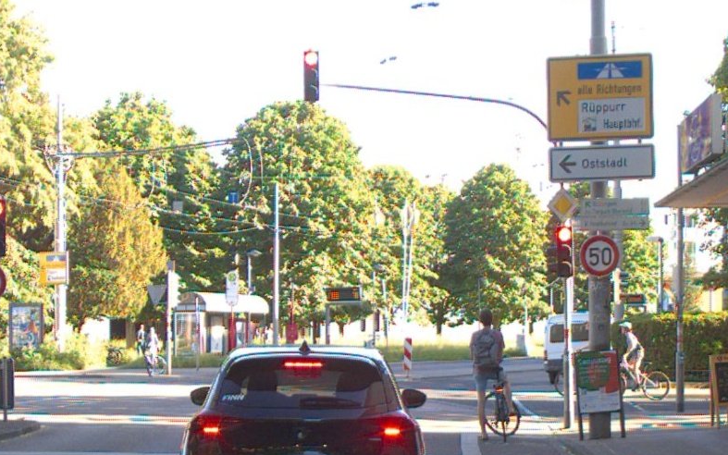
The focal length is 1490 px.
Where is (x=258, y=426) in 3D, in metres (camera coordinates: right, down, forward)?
(-0.70, 1.26, 9.85)

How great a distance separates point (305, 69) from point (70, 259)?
35.5 meters

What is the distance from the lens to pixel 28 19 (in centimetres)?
6503

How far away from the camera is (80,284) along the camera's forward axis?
6707 centimetres

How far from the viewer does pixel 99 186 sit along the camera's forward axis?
223 ft

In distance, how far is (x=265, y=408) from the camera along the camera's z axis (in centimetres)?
981

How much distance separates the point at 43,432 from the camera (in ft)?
74.1

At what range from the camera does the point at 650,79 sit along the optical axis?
22.1m

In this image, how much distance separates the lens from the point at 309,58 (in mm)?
25342

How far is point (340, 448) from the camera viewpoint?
981 cm

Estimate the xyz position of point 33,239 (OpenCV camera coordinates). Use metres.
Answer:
(-15.31, 0.54, 69.14)

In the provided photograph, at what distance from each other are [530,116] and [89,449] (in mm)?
8130

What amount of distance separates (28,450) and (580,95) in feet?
30.7

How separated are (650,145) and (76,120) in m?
46.8

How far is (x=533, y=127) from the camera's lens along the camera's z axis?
2231 cm

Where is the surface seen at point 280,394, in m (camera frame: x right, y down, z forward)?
(-0.55, 1.06, 9.88)
